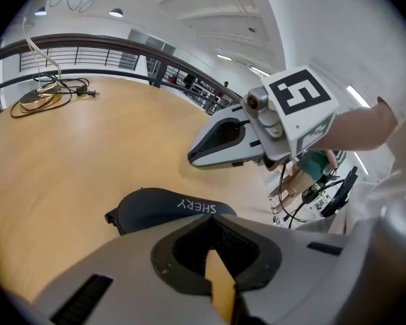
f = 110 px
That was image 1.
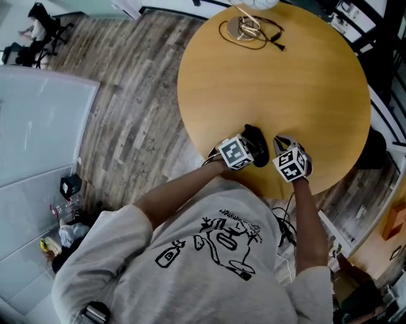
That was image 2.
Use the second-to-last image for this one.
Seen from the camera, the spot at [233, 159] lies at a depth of 13 cm.
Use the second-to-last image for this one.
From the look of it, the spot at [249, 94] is 11 cm from the camera.
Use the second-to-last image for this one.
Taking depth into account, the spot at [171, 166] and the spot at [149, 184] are 6 cm apart.
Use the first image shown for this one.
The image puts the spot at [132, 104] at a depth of 30 cm.
